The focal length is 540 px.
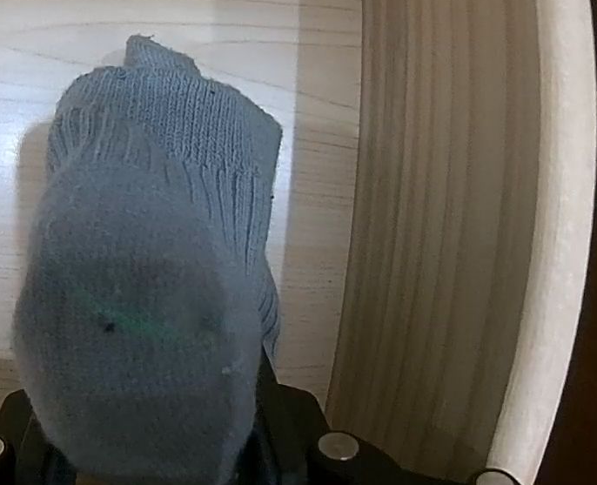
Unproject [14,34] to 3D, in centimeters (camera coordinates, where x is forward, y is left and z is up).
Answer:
(13.6, 8.3, 6.4)

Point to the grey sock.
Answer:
(150, 279)

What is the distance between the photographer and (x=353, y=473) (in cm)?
7.5

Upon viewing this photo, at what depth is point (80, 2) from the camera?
0.14 metres

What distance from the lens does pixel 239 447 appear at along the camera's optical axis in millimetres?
82

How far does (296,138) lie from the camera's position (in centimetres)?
17.4

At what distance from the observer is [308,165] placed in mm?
177

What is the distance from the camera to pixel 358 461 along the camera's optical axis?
77mm

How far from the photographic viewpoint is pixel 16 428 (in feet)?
0.24

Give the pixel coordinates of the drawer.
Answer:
(445,54)

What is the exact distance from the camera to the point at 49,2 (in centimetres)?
13.8

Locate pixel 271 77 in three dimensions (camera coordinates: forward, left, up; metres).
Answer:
(0.168, 0.007, 0.053)
